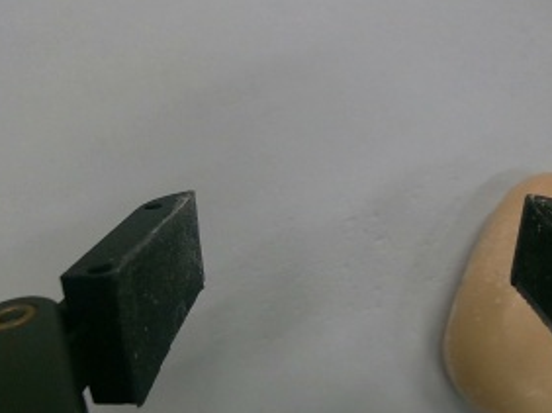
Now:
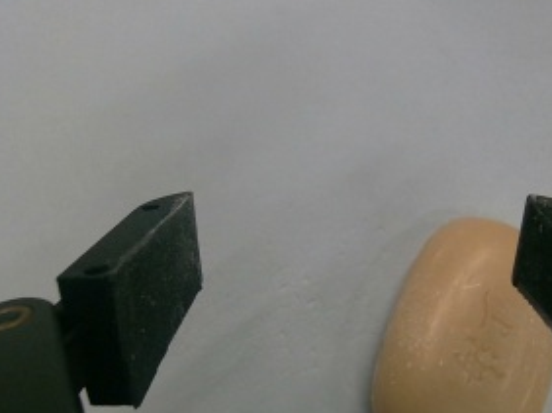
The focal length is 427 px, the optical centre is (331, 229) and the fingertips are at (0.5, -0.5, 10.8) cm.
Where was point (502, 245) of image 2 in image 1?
out of view
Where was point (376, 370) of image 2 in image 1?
[453, 311]
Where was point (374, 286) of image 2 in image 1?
[447, 233]
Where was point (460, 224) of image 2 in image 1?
[544, 180]
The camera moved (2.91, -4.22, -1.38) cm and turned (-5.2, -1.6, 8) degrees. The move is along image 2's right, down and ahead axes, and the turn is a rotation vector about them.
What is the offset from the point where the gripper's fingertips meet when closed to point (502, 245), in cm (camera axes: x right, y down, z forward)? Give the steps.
Same point in image 1: out of view, so can't triangulate
Depth by eye ≈ 15.7 cm
Right of the camera = (x - centre x) * depth / focal length = (502 - 331) * 15.7 / 427 = 6.3 cm
Down from the camera = (y - centre y) * depth / focal length = (245 - 229) * 15.7 / 427 = 0.6 cm
From the fingertips = (right, down, depth) - fingertips = (6.3, 0.6, 15.7) - (0.5, -0.5, 10.8) = (5.8, 1.1, 4.9) cm
Between the fingers? no
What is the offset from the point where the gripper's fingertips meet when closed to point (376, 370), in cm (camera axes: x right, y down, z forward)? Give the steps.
Same point in image 1: (453, 311)
Lens distortion: small
Without the rotation = (453, 311) rotated by (5.2, 1.6, -8) degrees = (472, 254)
Parallax in y = 254 - 370 = -116 px
Pixels from centre = 254 - 229 = 25 px
Depth = (focal length * move down - pixels from centre * move ahead) / parallax = (427 * (-4.22) - 25 * (-1.38)) / (-116) = (-1801.94 - (-34.5)) / (-116) = -1767.44 / (-116) = 15.2 cm
Right of the camera = (x - centre x) * depth / focal length = (376 - 331) * 15.2 / 427 = 1.6 cm
Down from the camera = (y - centre y) * depth / focal length = (370 - 229) * 15.2 / 427 = 5.0 cm
From the fingertips = (right, down, depth) - fingertips = (1.6, 5.0, 15.2) - (0.5, -0.5, 10.8) = (1.1, 5.5, 4.4) cm
Between the fingers? no
